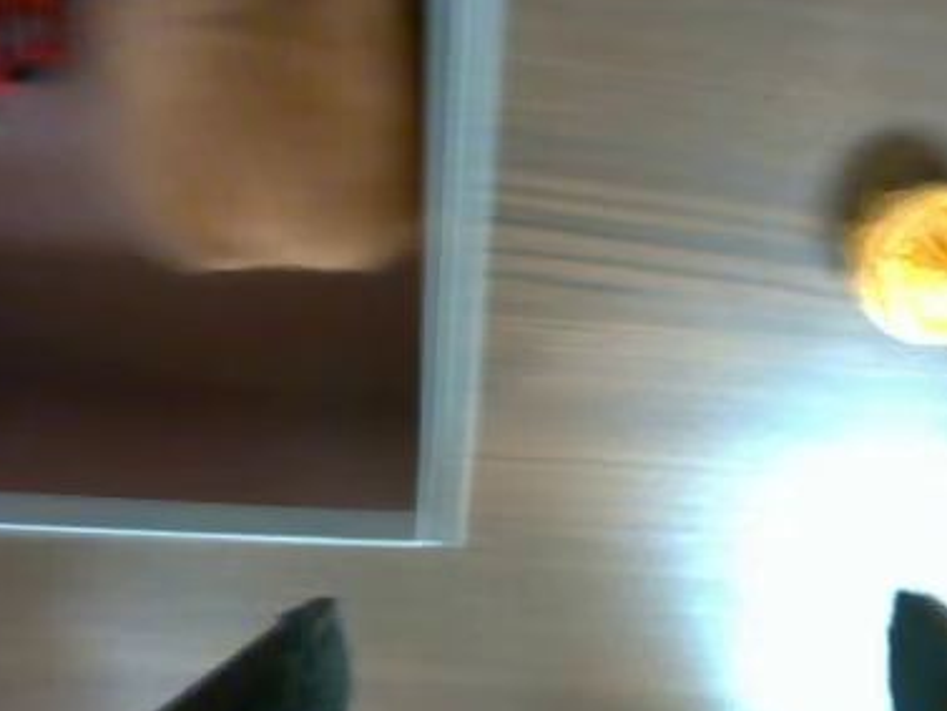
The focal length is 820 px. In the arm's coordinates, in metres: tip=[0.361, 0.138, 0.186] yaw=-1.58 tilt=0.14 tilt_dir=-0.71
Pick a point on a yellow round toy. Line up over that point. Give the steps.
Yellow round toy: pixel (940, 242)
Spot straight below the gripper: (547, 265)
Offset right in the image ≈ 0.128 m
Offset up in the image ≈ 0.011 m
Image right, in the arm's axes = (cos(yaw), sin(yaw)) = (cos(-1.58), sin(-1.58)) = (-0.009, -1.000)
Image up, in the arm's axes = (-sin(yaw), cos(yaw)) = (1.000, -0.009)
Move = offset right × image right + offset up × image up = 0.128 × (-0.009, -1.000) + 0.011 × (1.000, -0.009) = (0.010, -0.128) m
New position = tip + move = (0.361, 0.138) + (0.010, -0.128) = (0.371, 0.010) m
Distance to move = √(0.010² + (-0.128)²) = 0.128 m
Lined up already (within 0.02 m)? 0.128 ≥ 0.02, so no
